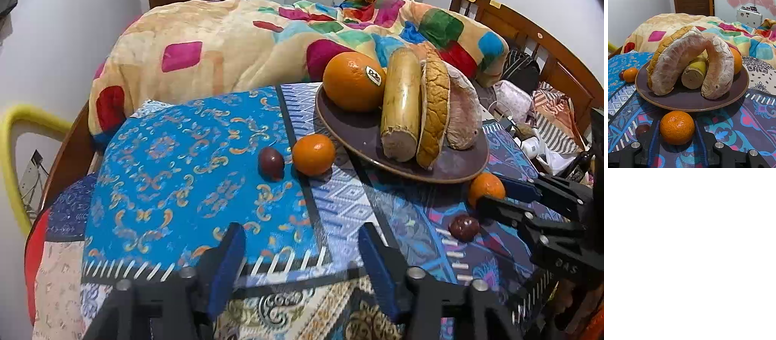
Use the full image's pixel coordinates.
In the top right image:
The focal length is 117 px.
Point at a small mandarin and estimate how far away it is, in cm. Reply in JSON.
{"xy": [677, 127], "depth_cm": 10.6}
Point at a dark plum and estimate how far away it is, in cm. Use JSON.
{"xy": [641, 129], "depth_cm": 12.6}
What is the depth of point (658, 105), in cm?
13.5
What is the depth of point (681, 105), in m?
0.143
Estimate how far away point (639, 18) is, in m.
1.476
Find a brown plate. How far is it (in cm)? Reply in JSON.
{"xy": [690, 104], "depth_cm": 14.3}
